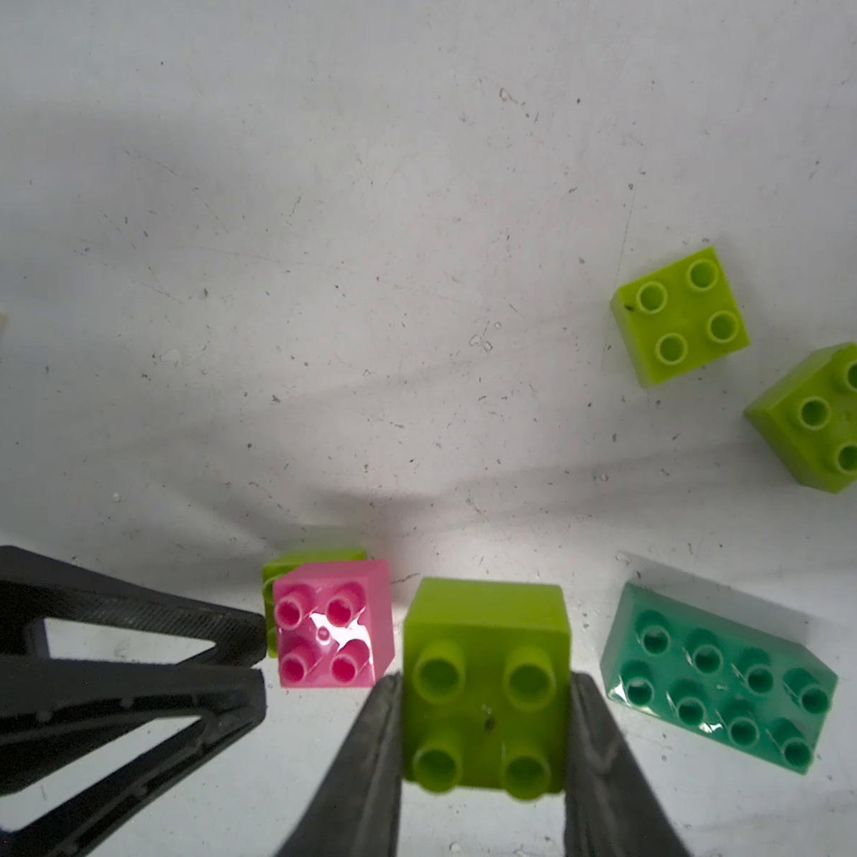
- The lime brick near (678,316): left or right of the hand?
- Right.
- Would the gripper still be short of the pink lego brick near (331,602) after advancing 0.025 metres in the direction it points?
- Yes.
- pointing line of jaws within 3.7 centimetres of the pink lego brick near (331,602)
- No.
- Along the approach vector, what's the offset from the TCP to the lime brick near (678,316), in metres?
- About 0.088 metres.
